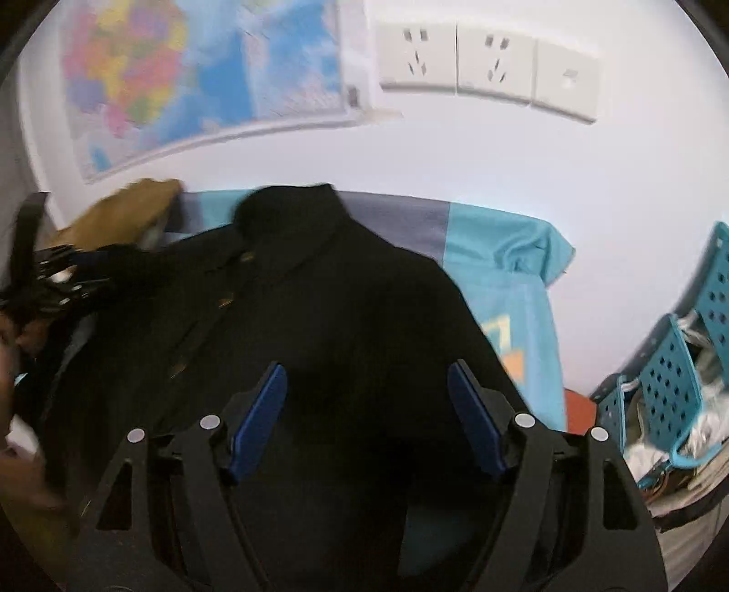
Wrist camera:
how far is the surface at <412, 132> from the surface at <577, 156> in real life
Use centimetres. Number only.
20.1
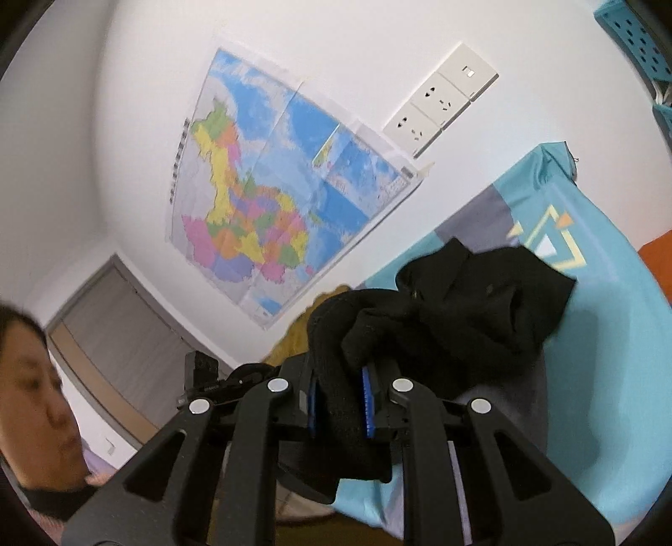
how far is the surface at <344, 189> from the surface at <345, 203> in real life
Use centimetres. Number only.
3.7
